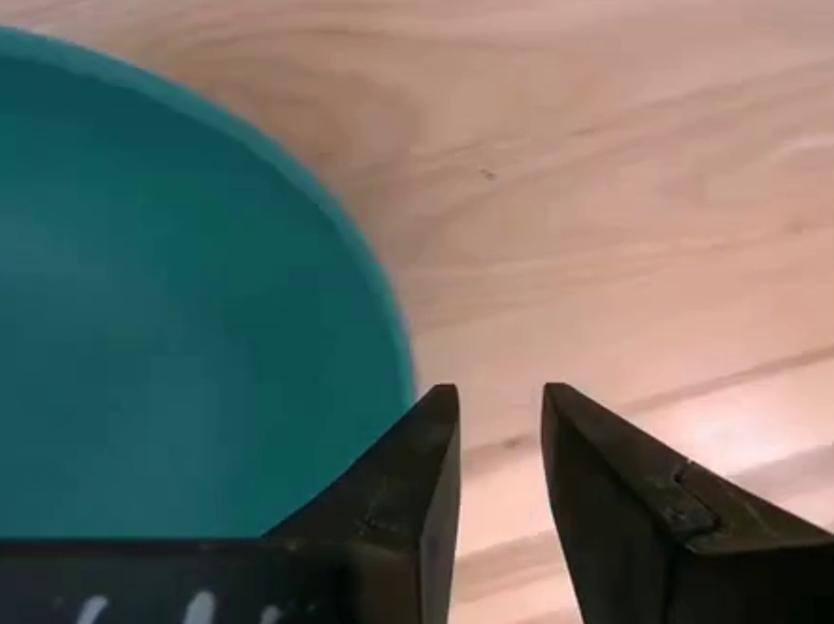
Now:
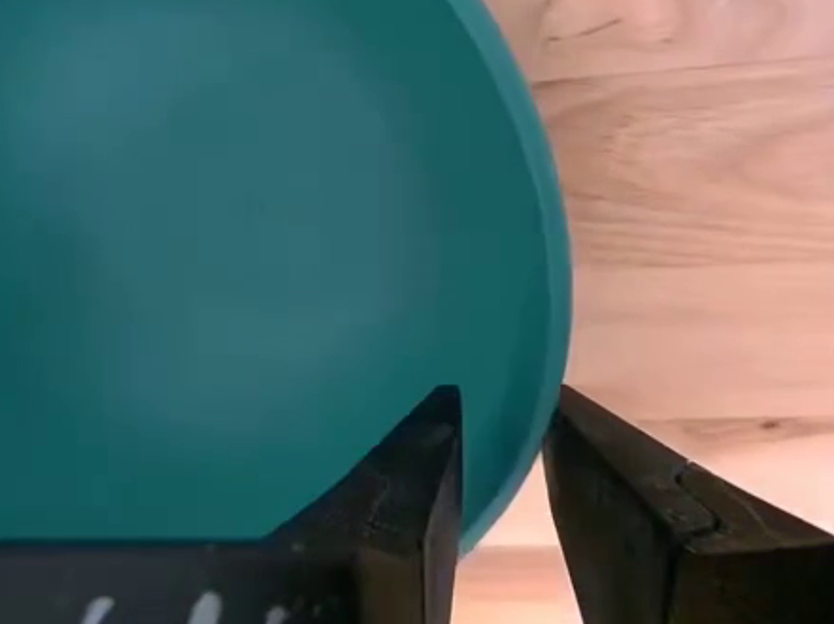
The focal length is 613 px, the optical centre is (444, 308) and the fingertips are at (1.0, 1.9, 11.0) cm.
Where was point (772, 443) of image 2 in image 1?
[513, 460]
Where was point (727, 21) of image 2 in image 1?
[371, 129]
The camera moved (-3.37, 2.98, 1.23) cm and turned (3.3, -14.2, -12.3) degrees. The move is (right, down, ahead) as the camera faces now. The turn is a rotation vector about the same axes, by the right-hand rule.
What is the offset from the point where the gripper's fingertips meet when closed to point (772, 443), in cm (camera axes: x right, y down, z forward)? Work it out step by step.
In image 1: (513, 460)
Lens distortion: small
With the camera's turn undone = (513, 460) rotated by (-3.3, 14.2, 12.3) degrees = (634, 537)
Shift in x = 634 - 772 = -138 px
Pixels from centre = 634 - 444 = 190 px
Depth = (focal length * move right - pixels from centre * move ahead) / shift = (613 * (-3.37) - 190 * 1.23) / (-138) = (-2065.81 - 233.7) / (-138) = -2299.51 / (-138) = 16.7 cm
Right of the camera = (x - centre x) * depth / focal length = (772 - 444) * 16.7 / 613 = 8.9 cm
Down from the camera = (y - centre y) * depth / focal length = (443 - 308) * 16.7 / 613 = 3.7 cm
Offset = (right, down, depth) - fingertips = (8.9, 3.7, 16.7) - (1.0, 1.9, 11.0) = (7.9, 1.8, 5.7) cm
Between the fingers? no
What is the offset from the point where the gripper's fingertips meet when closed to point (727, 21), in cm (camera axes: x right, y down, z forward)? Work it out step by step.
In image 1: (371, 129)
Lens distortion: small
With the camera's turn undone = (371, 129) rotated by (-3.3, 14.2, 12.3) degrees = (559, 170)
Shift in x = 559 - 727 = -168 px
Pixels from centre = 559 - 444 = 115 px
Depth = (focal length * move right - pixels from centre * move ahead) / shift = (613 * (-3.37) - 115 * 1.23) / (-168) = (-2065.81 - 141.45) / (-168) = -2207.26 / (-168) = 13.1 cm
Right of the camera: about 6.2 cm
Down from the camera: about -6.3 cm
Offset = (right, down, depth) - fingertips = (6.2, -6.3, 13.1) - (1.0, 1.9, 11.0) = (5.2, -8.2, 2.1) cm
Between the fingers? no
